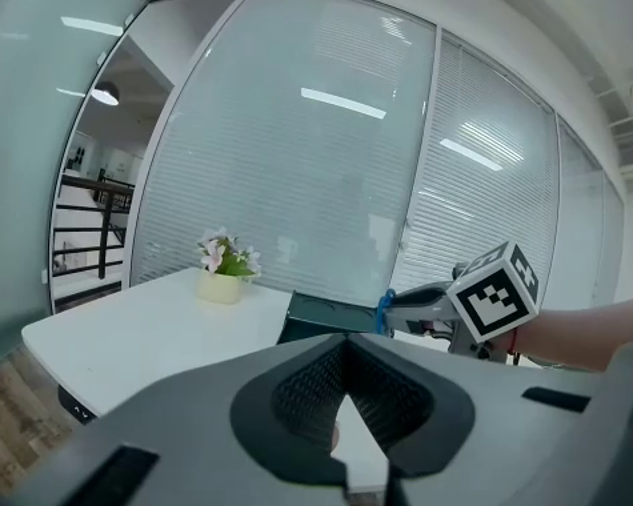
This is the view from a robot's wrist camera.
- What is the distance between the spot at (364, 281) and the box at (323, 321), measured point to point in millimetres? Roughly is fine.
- 380 millimetres.
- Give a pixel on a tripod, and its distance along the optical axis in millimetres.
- Not visible.
